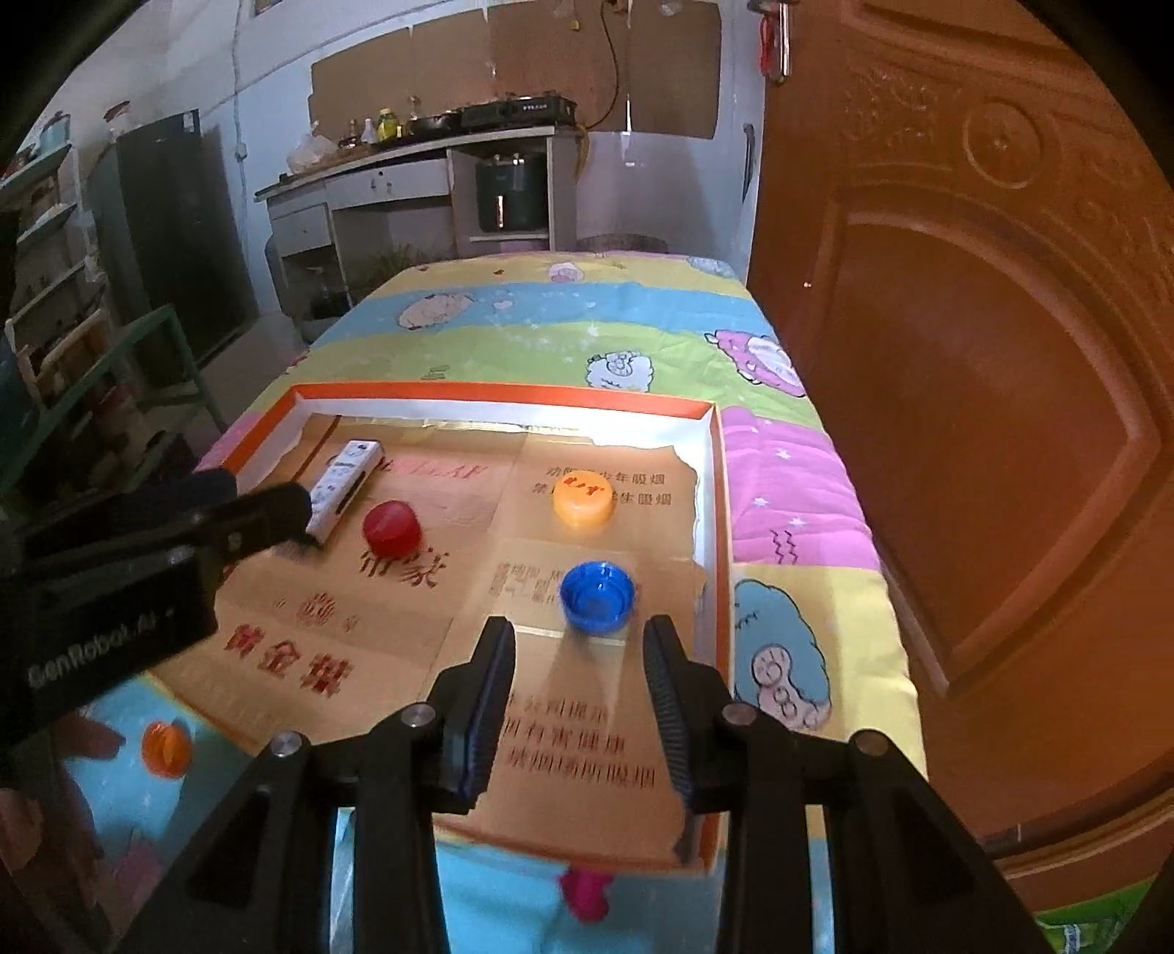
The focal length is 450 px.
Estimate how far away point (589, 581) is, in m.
0.19
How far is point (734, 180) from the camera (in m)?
1.35
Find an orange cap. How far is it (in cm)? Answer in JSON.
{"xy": [580, 498], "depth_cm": 22.1}
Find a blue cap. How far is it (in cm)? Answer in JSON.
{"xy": [596, 591], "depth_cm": 18.4}
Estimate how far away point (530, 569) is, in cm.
20.6
